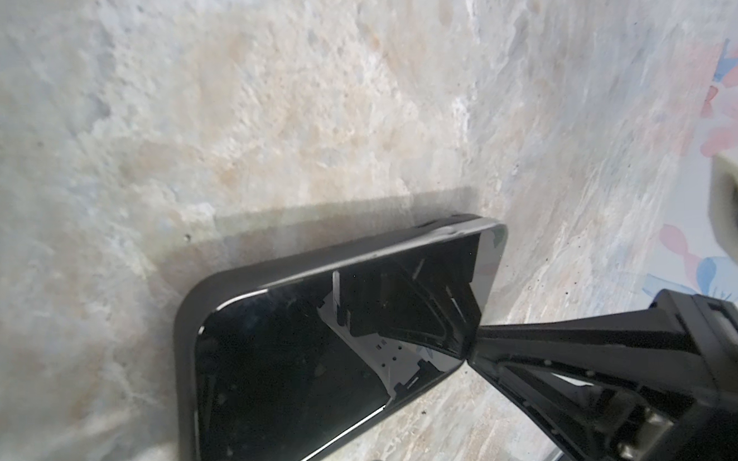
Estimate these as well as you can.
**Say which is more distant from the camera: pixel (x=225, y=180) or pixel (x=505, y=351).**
pixel (x=505, y=351)

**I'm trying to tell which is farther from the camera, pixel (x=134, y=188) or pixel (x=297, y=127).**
pixel (x=297, y=127)

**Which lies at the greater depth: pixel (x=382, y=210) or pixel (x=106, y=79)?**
pixel (x=382, y=210)

